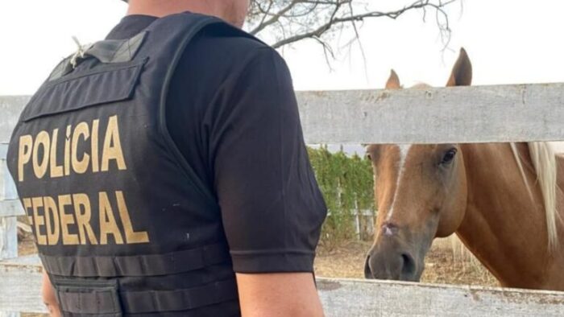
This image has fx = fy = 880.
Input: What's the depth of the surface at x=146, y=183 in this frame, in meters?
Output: about 1.106 m
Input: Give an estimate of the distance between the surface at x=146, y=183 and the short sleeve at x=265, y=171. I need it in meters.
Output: about 0.157 m
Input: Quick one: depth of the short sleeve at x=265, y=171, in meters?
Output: about 1.063 m
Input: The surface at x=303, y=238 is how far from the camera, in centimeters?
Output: about 108.7 cm
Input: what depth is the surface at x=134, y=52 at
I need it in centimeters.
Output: about 115.3 cm
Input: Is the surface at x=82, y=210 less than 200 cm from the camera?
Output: yes
